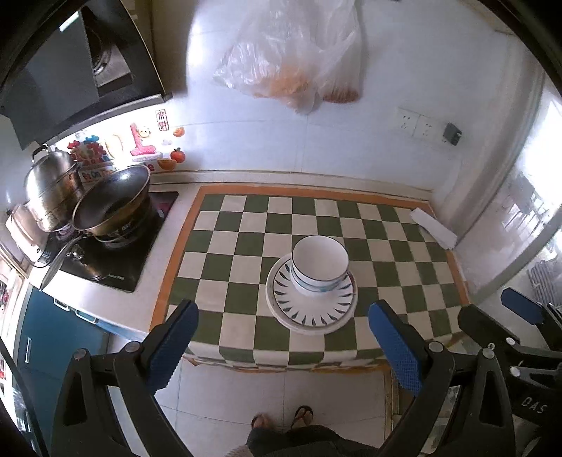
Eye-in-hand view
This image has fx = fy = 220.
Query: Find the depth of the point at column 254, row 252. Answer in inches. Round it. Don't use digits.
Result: Twenty-two inches
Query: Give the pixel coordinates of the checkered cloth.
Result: column 245, row 246
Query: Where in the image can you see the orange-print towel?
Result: No orange-print towel in view
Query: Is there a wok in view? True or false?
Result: True
